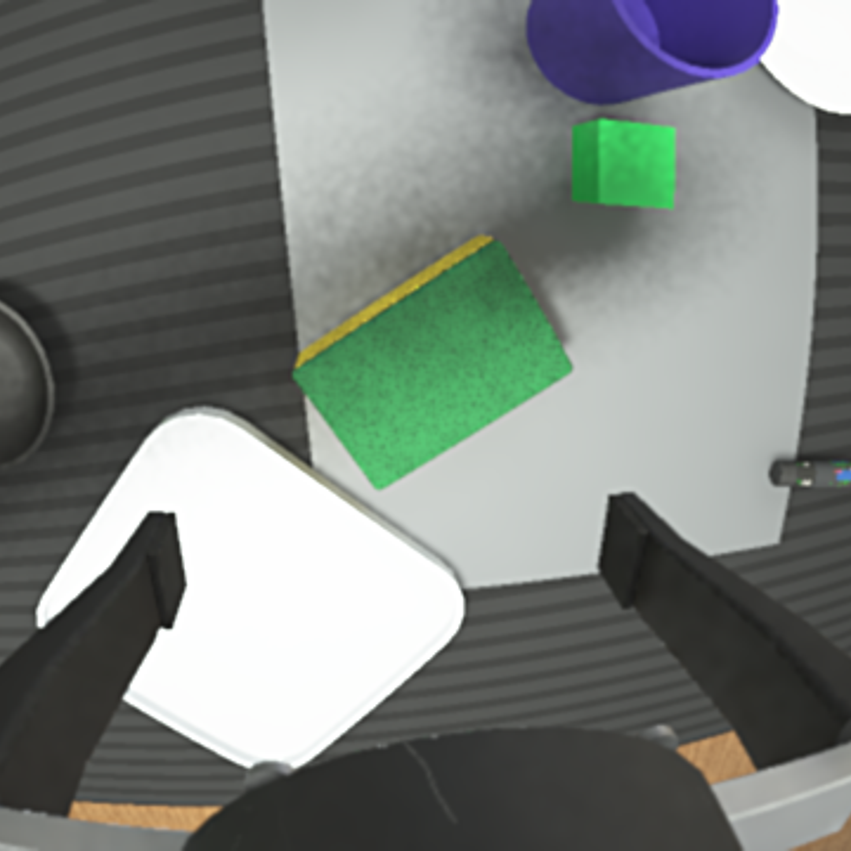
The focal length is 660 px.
Is the arm lined up on the sponge seen at <433, 362>, give or take 0.6 inches?

Nope

Lateral offset direction of the tray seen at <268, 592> relative to the TCP: left or right?

Left

Tell me how far the end effector's fingertips are from the cube seen at <622, 164>. Roughly is fine.

9 inches

